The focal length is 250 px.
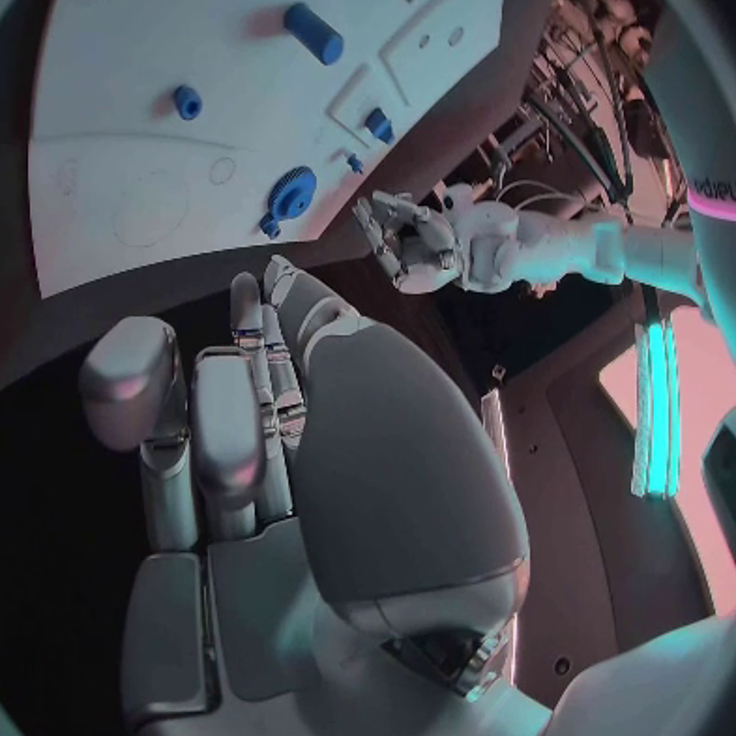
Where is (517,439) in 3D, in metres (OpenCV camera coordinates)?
(1.549, 0.579, 2.328)

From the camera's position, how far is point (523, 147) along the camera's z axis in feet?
3.91

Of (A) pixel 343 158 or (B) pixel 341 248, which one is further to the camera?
(B) pixel 341 248

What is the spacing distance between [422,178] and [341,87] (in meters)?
0.45

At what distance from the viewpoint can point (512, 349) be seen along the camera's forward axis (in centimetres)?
291.4

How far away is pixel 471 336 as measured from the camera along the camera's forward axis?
2896mm

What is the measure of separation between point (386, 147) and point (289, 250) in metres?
0.20

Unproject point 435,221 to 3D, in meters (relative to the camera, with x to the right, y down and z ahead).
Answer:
(0.090, -0.150, 0.301)

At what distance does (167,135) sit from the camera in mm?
97

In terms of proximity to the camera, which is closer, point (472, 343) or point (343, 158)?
point (343, 158)

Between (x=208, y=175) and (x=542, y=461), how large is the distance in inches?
102.61

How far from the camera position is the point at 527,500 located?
1796 mm

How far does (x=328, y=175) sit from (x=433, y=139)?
0.26 meters

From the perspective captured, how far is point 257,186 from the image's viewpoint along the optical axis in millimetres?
204

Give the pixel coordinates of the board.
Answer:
[137, 103]

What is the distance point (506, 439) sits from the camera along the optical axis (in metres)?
2.45

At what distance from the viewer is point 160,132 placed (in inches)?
3.59

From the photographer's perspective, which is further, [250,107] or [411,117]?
[411,117]
